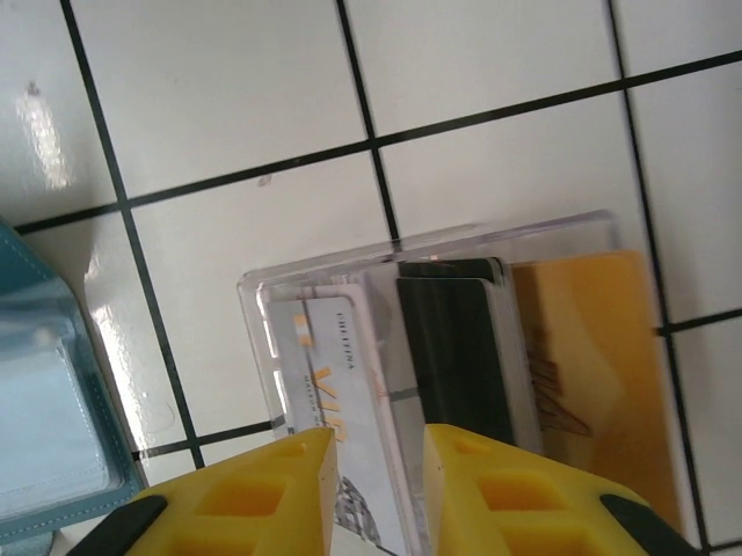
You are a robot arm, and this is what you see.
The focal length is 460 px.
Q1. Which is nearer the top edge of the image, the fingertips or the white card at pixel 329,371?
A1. the white card at pixel 329,371

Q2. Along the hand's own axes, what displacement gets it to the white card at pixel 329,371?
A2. left by 1.6 centimeters, down by 2.0 centimeters and forward by 5.3 centimeters

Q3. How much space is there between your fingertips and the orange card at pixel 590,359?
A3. about 6.7 centimeters

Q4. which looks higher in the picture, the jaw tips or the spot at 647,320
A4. the spot at 647,320

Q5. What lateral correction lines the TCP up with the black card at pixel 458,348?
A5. right by 2.3 centimeters

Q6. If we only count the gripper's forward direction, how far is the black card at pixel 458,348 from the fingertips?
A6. about 4.0 centimeters

